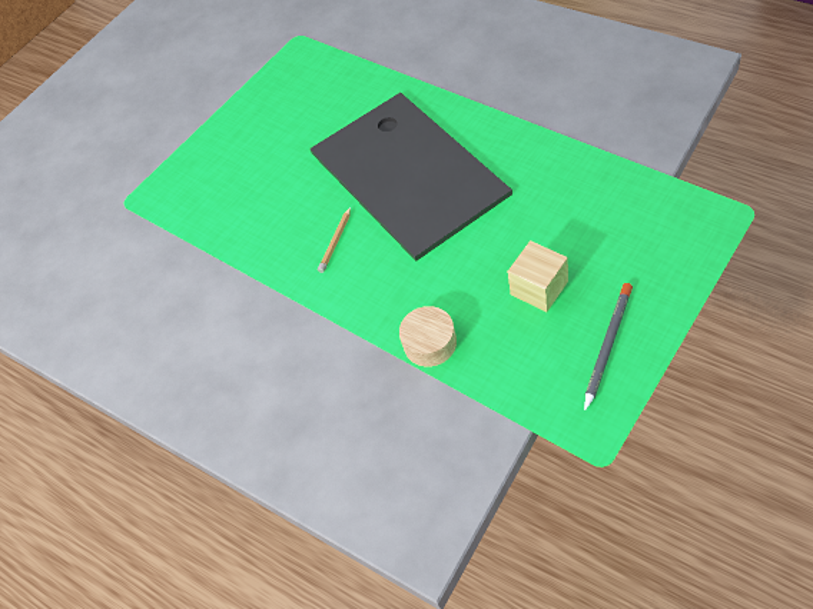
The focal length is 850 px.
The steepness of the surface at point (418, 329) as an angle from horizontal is 0°.
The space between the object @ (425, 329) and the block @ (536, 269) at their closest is 0.071 meters.
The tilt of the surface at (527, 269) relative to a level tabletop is 1°.
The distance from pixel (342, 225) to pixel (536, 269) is 0.238 meters.
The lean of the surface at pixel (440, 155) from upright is 90°.
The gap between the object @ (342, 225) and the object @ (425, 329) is 0.124 meters.
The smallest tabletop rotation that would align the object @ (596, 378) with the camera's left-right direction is 66°.
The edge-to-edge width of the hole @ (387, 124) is 0.024 meters.
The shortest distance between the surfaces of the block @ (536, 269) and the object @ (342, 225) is 0.204 meters.
